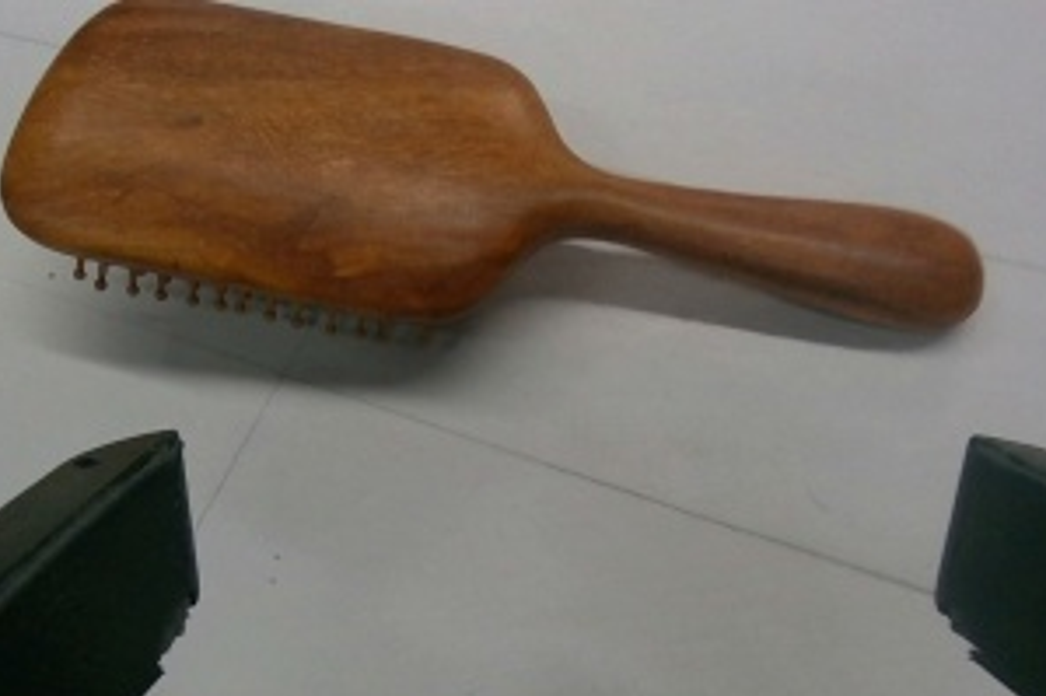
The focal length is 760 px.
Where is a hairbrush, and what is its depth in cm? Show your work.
Pixel: (330, 166)
Opposite edges: (18, 119), (981, 297)
Size in pixels = sqrt((981 - 18)**2 + (297 - 119)**2) = 979 px
Real size ~ 23.6 cm
Distance from the camera = focal length * real size / size in pixels = 760 * 23.6 / 979 = 18.3 cm
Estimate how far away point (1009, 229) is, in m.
0.200
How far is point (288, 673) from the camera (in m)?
0.175
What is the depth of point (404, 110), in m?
0.184
